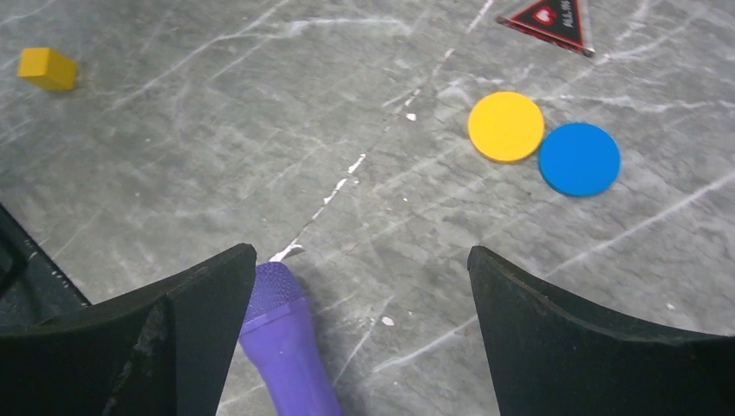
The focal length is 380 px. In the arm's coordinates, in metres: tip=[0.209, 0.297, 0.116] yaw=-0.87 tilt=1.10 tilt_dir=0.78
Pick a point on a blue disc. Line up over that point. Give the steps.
Blue disc: pixel (577, 152)
Where the gripper would land: (391, 268)
Error right in the picture ≈ 0.124 m
Error up in the picture ≈ 0.074 m
Picture right, in the arm's axes = (cos(yaw), sin(yaw)) = (cos(-0.87), sin(-0.87)) = (0.645, -0.764)
Picture up, in the arm's axes = (-sin(yaw), cos(yaw)) = (0.764, 0.645)
Move = error right * picture right + error up * picture up = 0.124 * (0.645, -0.764) + 0.074 * (0.764, 0.645) = (0.137, -0.047) m
New position = tip + move = (0.209, 0.297) + (0.137, -0.047) = (0.346, 0.250) m
Distance to move = sqrt(0.137^2 + (-0.047)^2) = 0.145 m
Lined up already (within 0.02 m)? 0.145 >= 0.02, so no
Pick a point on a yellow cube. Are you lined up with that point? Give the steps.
Yellow cube: pixel (47, 68)
Where the gripper would land: (391, 268)
Error right in the picture ≈ -0.269 m
Error up in the picture ≈ 0.157 m
Picture right, in the arm's axes = (cos(yaw), sin(yaw)) = (cos(-0.87), sin(-0.87)) = (0.645, -0.764)
Picture up, in the arm's axes = (-sin(yaw), cos(yaw)) = (0.764, 0.645)
Move = error right * picture right + error up * picture up = -0.269 * (0.645, -0.764) + 0.157 * (0.764, 0.645) = (-0.054, 0.307) m
New position = tip + move = (0.209, 0.297) + (-0.054, 0.307) = (0.155, 0.604) m
Distance to move = sqrt((-0.054)^2 + 0.307^2) = 0.312 m
Lined up (within 0.02 m)? 0.312 >= 0.02, so no
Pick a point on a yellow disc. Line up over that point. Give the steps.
Yellow disc: pixel (506, 119)
Where the gripper would land: (391, 268)
Error right in the picture ≈ 0.080 m
Error up in the picture ≈ 0.100 m
Picture right, in the arm's axes = (cos(yaw), sin(yaw)) = (cos(-0.87), sin(-0.87)) = (0.645, -0.764)
Picture up, in the arm's axes = (-sin(yaw), cos(yaw)) = (0.764, 0.645)
Move = error right * picture right + error up * picture up = 0.080 * (0.645, -0.764) + 0.100 * (0.764, 0.645) = (0.128, 0.003) m
New position = tip + move = (0.209, 0.297) + (0.128, 0.003) = (0.337, 0.300) m
Distance to move = sqrt(0.128^2 + 0.003^2) = 0.128 m
Lined up already (within 0.02 m)? 0.128 >= 0.02, so no
